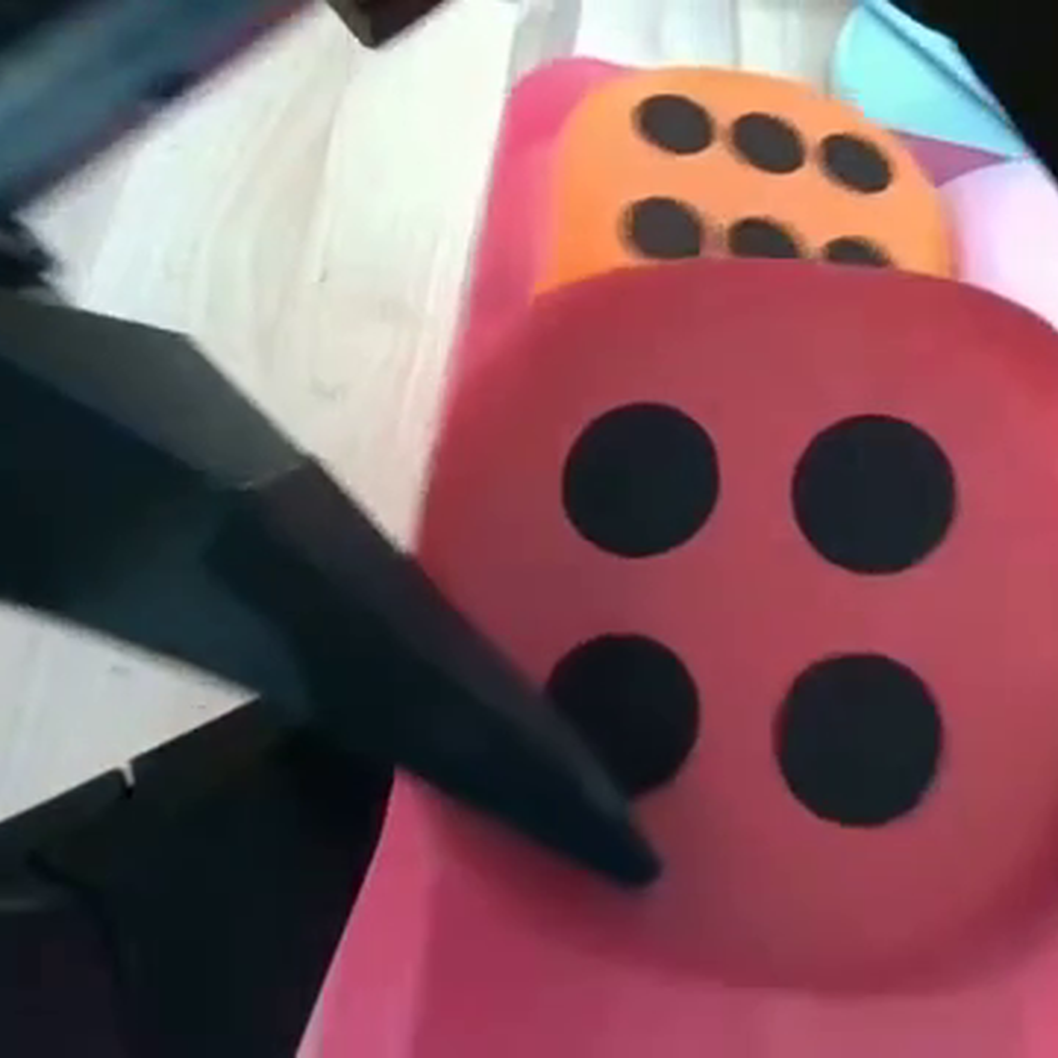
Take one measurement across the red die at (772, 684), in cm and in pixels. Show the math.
Physical size ≈ 7.2 cm
Edges: (772, 263), (772, 983)
Size in the image = 983 − 263 = 720 px
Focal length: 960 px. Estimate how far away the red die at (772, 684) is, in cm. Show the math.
Distance from the camera = focal length × physical size ÷ size in the image = 960 × 7.2 ÷ 720 = 9.6 cm
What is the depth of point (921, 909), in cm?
8.9
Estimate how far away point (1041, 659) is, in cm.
9.5
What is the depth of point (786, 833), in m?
0.089
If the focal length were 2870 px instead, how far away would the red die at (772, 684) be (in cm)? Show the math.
Distance from the camera = focal length × physical size ÷ size in the image = 2870 × 7.2 ÷ 720 = 28.7 cm
